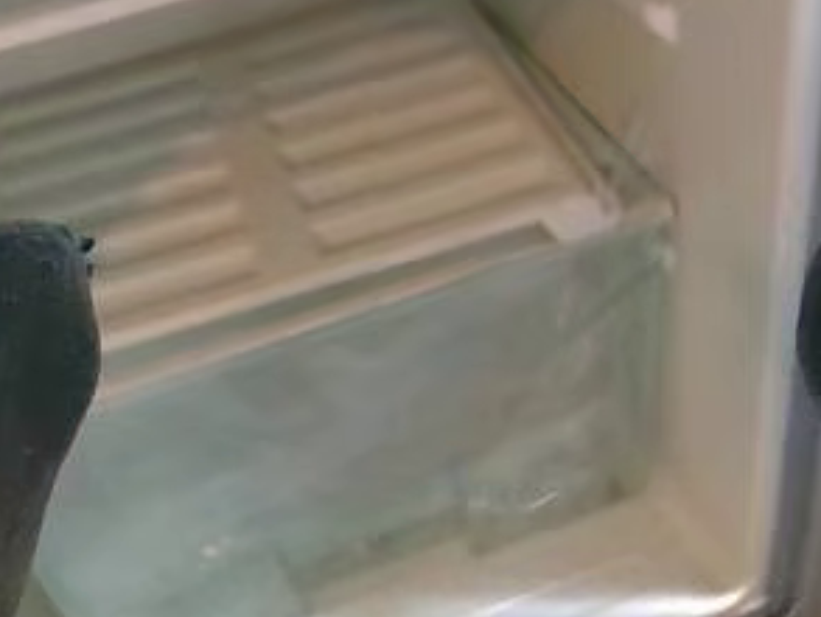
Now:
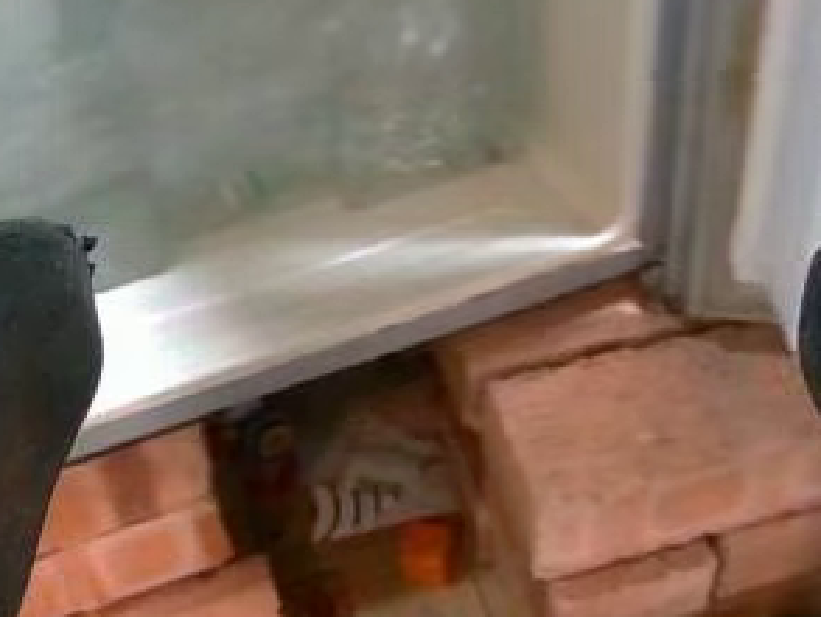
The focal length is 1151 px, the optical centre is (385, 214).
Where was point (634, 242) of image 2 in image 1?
[763, 598]
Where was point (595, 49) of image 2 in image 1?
[720, 434]
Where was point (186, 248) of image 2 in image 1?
[316, 599]
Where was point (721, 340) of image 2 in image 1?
out of view
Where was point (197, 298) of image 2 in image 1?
out of view
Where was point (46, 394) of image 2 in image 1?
on the gripper
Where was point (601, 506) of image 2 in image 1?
out of view
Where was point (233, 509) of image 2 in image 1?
out of view
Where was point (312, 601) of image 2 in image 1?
out of view
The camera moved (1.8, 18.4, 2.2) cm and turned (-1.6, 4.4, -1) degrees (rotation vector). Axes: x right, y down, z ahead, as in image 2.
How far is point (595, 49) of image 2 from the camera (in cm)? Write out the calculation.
In image 1: (720, 434)
Lens distortion: small
Without the rotation = (720, 434) rotated by (1.6, -4.4, 1) degrees = (621, 402)
Parallax in y = 402 - 49 = 353 px
Pixels from centre = 402 - 214 = 188 px
Depth = (focal length * move down - pixels from centre * move ahead) / parallax = (1151 * 18.4 - 188 * 2.2) / 353 = (21178.4 - 413.6) / 353 = 20764.8 / 353 = 58.8 cm
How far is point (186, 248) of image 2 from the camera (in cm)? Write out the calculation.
In image 1: (316, 599)
Lens distortion: small
Without the rotation = (316, 599) rotated by (1.6, -4.4, 1) degrees = (221, 564)
Parallax in y = 564 - 248 = 316 px
Pixels from centre = 564 - 214 = 350 px
Depth = (focal length * move down - pixels from centre * move ahead) / parallax = (1151 * 18.4 - 350 * 2.2) / 316 = (21178.4 - 770) / 316 = 20408.4 / 316 = 64.6 cm
